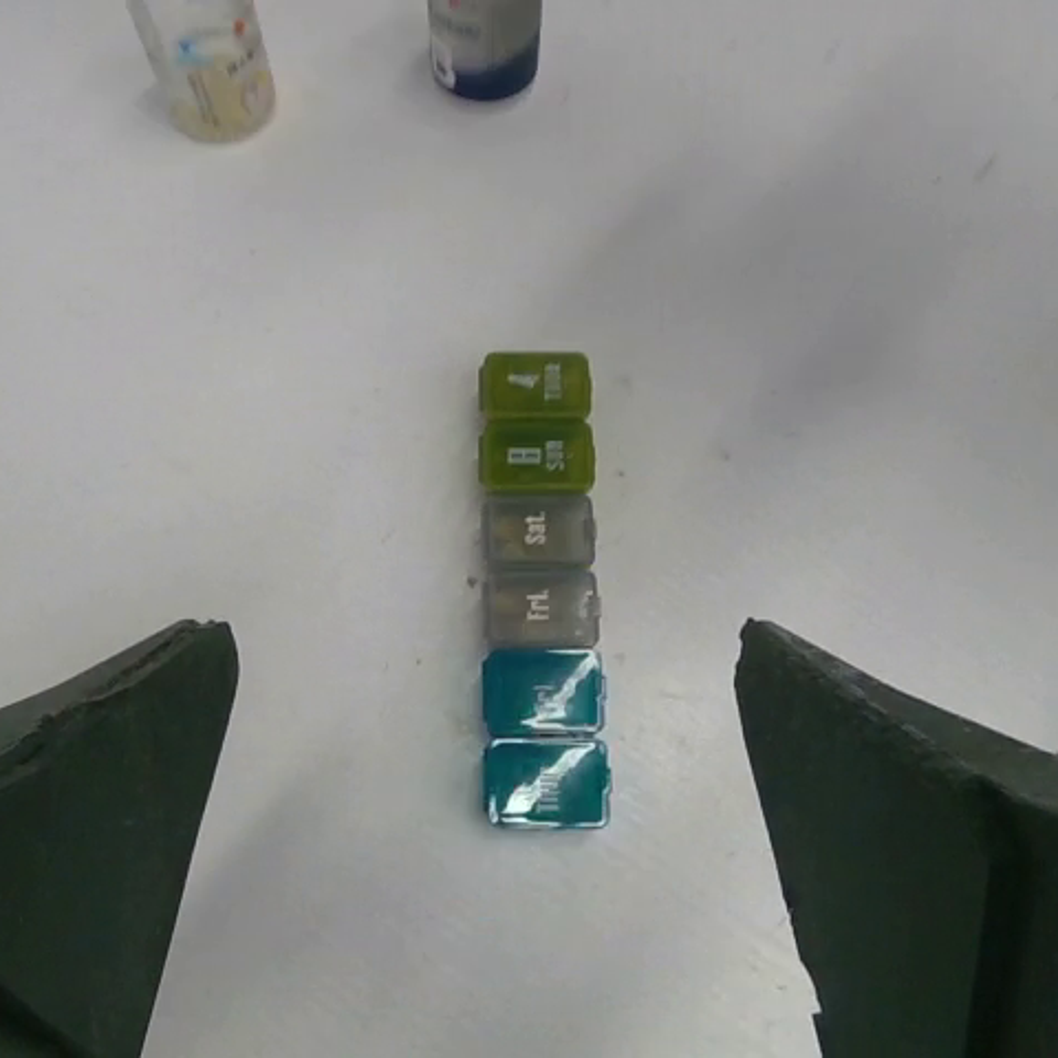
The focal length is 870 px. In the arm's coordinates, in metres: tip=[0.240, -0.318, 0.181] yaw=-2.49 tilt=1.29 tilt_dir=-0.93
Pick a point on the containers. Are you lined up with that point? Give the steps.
Containers: pixel (541, 591)
Spot straight below the gripper: (476, 769)
Error right in the image ≈ 0.021 m
Error up in the image ≈ 0.059 m
Image right, in the arm's axes = (cos(yaw), sin(yaw)) = (cos(-2.49), sin(-2.49)) = (-0.795, -0.606)
Image up, in the arm's axes = (-sin(yaw), cos(yaw)) = (0.606, -0.795)
Move = error right × image right + error up × image up = 0.021 × (-0.795, -0.606) + 0.059 × (0.606, -0.795) = (0.019, -0.060) m
New position = tip + move = (0.240, -0.318) + (0.019, -0.060) = (0.259, -0.378) m
Distance to move = √(0.019² + (-0.060)²) = 0.063 m
Lined up (within 0.02 m)? 0.063 ≥ 0.02, so no
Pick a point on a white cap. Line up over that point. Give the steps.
White cap: pixel (483, 42)
Spot straight below the gripper: (476, 769)
Error right in the image ≈ 0.001 m
Error up in the image ≈ 0.301 m
Image right, in the arm's axes = (cos(yaw), sin(yaw)) = (cos(-2.49), sin(-2.49)) = (-0.795, -0.606)
Image up, in the arm's axes = (-sin(yaw), cos(yaw)) = (0.606, -0.795)
Move = error right × image right + error up × image up = 0.001 × (-0.795, -0.606) + 0.301 × (0.606, -0.795) = (0.182, -0.240) m
New position = tip + move = (0.240, -0.318) + (0.182, -0.240) = (0.422, -0.558) m
Distance to move = √(0.182² + (-0.240)²) = 0.301 m
Already lined up (within 0.02 m)? 0.301 ≥ 0.02, so no
